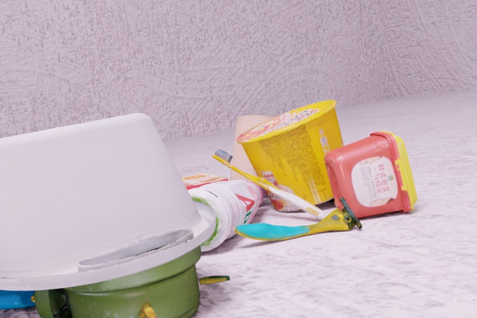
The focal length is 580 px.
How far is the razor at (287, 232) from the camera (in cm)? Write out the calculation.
Edge pixels: (236, 232), (353, 212)
Actual size parallel to the image plane ≈ 12.6 cm
Size in the image = √((353 - 236)² + (232 - 212)²) = 119 px
Depth = focal length · actual size / size in the image = 580 · 12.6 / 119 = 61.4 cm
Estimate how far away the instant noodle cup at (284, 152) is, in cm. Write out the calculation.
Edge pixels: (237, 142), (343, 143)
Actual size parallel to the image plane ≈ 13.9 cm
Size in the image = √((343 - 237)² + (143 - 142)²) = 106 px
Depth = focal length · actual size / size in the image = 580 · 13.9 / 106 = 76.1 cm
